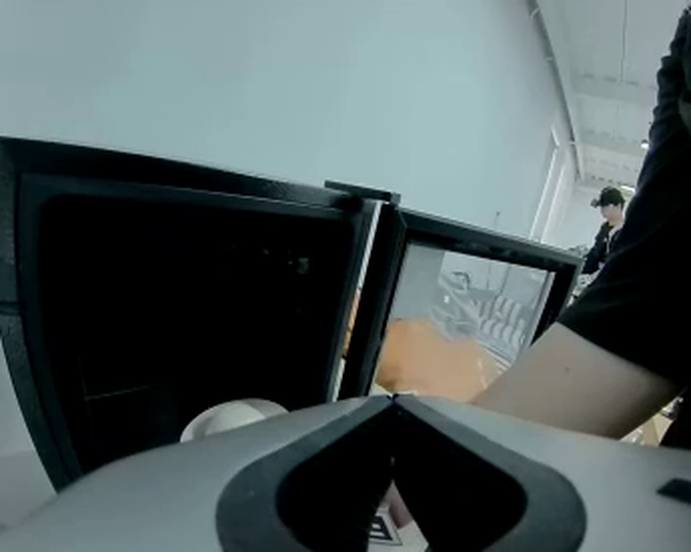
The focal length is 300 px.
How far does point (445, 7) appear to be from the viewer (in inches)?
38.82

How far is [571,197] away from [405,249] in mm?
4842

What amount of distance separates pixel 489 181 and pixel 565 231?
9.353ft

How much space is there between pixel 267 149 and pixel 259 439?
0.866 metres

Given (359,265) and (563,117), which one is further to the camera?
(563,117)

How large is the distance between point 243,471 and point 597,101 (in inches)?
155.32

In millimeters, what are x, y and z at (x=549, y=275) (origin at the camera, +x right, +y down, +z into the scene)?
(353, 5, 456)

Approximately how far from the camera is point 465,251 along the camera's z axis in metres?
0.399

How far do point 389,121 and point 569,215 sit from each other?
4079 mm

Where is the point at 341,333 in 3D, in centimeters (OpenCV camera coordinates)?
(-0.6, 8.1, 43.1)

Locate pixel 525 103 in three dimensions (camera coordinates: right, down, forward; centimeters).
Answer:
(137.4, -133.1, 184.7)

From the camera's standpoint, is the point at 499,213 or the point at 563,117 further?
the point at 563,117

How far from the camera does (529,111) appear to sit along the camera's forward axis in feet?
6.407

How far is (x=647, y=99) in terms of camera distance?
1729 mm

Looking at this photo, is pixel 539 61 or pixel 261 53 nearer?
pixel 261 53

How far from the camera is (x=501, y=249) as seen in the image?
0.403 meters

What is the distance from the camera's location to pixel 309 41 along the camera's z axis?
734 millimetres

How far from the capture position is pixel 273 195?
28.6cm

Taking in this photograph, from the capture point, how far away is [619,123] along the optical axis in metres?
2.401

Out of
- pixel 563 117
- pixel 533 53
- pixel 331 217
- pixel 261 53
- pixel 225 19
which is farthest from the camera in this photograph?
pixel 563 117

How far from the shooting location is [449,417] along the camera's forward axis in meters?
0.085

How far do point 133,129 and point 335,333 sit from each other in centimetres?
62.9

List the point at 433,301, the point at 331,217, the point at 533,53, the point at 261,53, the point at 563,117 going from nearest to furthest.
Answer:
1. the point at 331,217
2. the point at 433,301
3. the point at 261,53
4. the point at 533,53
5. the point at 563,117
